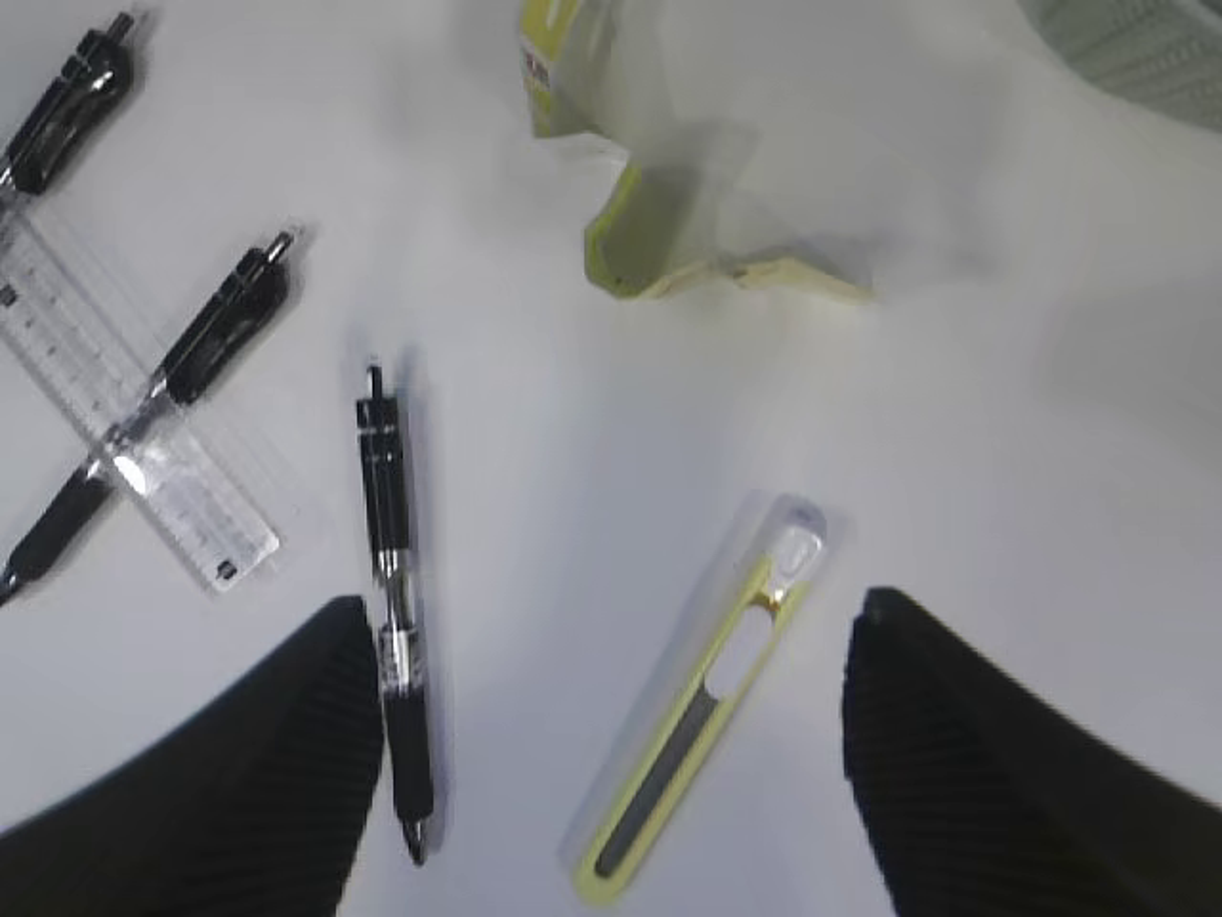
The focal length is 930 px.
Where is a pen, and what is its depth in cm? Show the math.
Position in the image: (384, 463)
Edges: (377, 367), (420, 864)
Size in the image = √((420 − 377)² + (864 − 367)²) = 499 px
Actual size ≈ 14.8 cm
Distance = focal length × actual size / size in the image = 930 × 14.8 / 499 = 27.6 cm
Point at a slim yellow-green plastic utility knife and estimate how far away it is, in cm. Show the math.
Position in the image: (787, 554)
Edges: (678, 692), (728, 720)
Size in the image = √((728 − 678)² + (720 − 692)²) = 57 px
Actual size ≈ 1.6 cm
Distance = focal length × actual size / size in the image = 930 × 1.6 / 57 = 26.1 cm
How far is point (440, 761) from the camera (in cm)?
28.1
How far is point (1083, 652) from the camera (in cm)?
25.2
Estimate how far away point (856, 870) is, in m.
0.268
